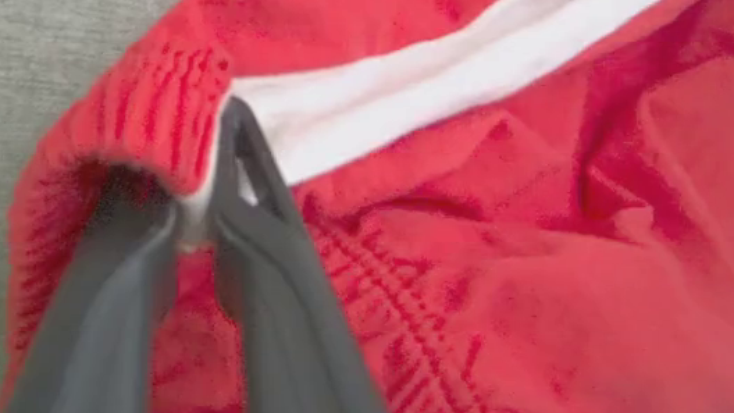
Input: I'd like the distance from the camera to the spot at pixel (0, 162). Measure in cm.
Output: 11.1
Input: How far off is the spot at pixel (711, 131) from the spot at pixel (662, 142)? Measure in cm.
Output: 1.8
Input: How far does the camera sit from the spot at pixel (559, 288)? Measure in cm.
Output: 15.5
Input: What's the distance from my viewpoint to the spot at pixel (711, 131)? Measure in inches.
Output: 8.1
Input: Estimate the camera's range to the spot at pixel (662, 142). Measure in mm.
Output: 198
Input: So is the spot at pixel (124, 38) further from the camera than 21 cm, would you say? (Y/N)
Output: N.
